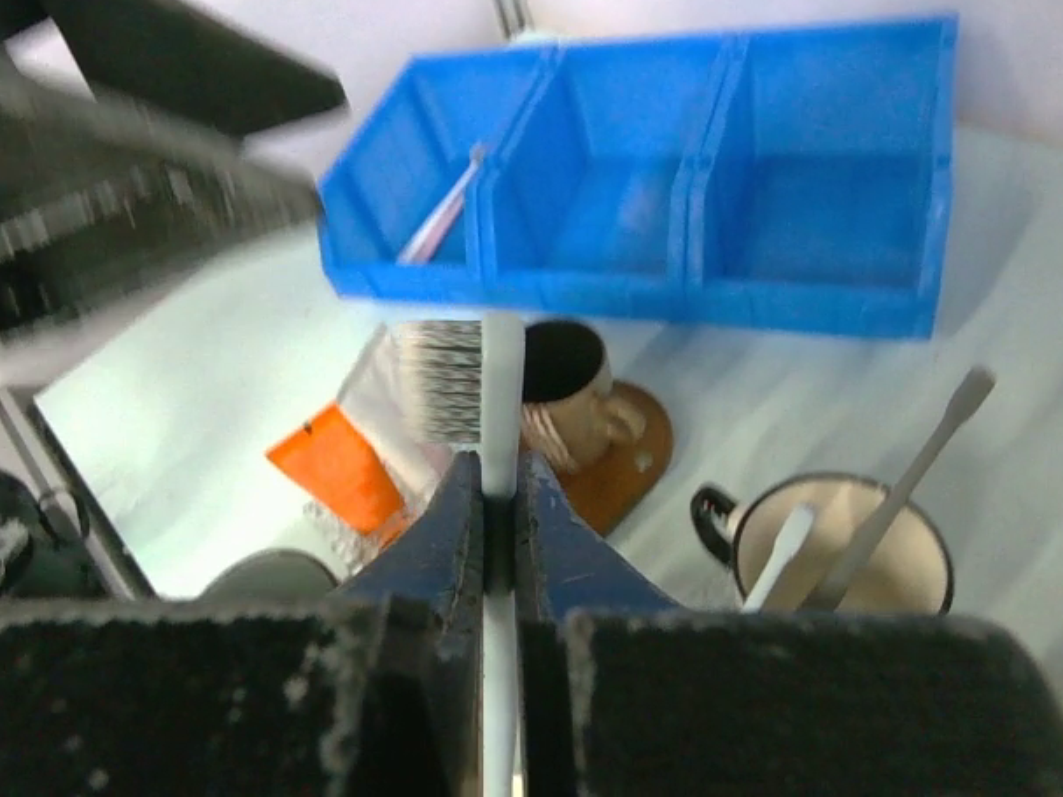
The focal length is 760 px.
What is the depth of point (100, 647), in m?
0.03
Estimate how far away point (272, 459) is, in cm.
34.9
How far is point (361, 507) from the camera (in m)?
0.39
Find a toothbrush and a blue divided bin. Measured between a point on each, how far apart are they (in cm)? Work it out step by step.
Toothbrush: at (794, 533), depth ≈ 30.1 cm
Blue divided bin: at (711, 184), depth ≈ 50.3 cm
Gap in the image plane ≈ 19.3 cm
Depth gap = 50.3 - 30.1 = 20.2 cm
Total distance = sqrt(gap in the image plane^2 + depth gap^2) = sqrt(19.3^2 + 20.2^2) = 27.9 cm
